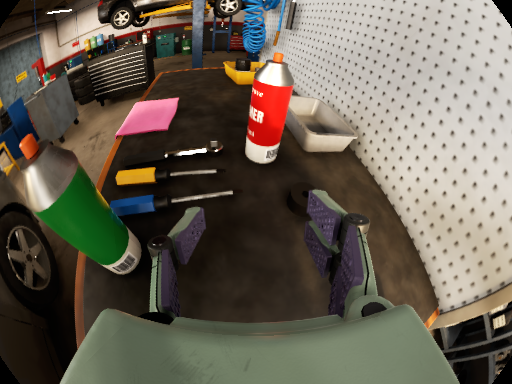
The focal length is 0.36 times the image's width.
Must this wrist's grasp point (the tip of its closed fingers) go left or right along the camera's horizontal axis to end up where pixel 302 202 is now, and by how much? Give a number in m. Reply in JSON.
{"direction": "right", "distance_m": 0.071}

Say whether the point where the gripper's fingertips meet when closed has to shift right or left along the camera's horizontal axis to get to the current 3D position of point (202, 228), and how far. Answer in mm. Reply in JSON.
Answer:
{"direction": "left", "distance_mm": 41}

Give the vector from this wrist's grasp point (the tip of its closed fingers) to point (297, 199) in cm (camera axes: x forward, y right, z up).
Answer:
(14.7, 6.4, 1.3)

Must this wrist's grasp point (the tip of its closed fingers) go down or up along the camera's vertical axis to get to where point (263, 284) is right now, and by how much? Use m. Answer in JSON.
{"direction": "down", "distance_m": 0.094}

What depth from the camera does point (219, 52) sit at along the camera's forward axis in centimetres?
562.6

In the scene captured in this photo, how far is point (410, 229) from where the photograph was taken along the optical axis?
0.284 m

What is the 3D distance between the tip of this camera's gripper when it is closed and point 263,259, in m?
0.128

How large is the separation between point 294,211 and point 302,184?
47mm

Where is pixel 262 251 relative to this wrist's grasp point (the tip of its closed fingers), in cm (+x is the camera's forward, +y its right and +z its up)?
(11.5, 0.9, -5.8)

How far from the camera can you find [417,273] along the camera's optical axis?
0.754 feet

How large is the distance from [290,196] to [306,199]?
2.6 cm

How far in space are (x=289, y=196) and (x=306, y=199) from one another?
0.028 meters

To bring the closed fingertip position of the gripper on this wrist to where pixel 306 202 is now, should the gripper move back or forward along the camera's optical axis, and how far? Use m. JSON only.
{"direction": "forward", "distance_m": 0.146}

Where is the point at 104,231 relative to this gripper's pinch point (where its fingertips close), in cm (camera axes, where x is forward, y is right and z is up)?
(0.3, -14.5, -1.4)

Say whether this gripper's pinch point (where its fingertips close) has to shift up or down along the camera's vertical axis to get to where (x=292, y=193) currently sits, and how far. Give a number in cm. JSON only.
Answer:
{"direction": "up", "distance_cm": 2.2}

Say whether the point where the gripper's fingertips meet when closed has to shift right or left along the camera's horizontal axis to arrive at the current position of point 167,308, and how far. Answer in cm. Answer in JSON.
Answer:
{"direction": "left", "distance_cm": 3.2}

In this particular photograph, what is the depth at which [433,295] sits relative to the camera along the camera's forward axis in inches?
7.75

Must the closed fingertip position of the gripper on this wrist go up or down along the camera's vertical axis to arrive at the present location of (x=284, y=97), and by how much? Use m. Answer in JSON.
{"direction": "up", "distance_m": 0.165}

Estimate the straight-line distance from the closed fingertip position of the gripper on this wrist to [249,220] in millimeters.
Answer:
146

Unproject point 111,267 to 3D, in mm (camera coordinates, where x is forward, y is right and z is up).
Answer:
(158, -172, -90)
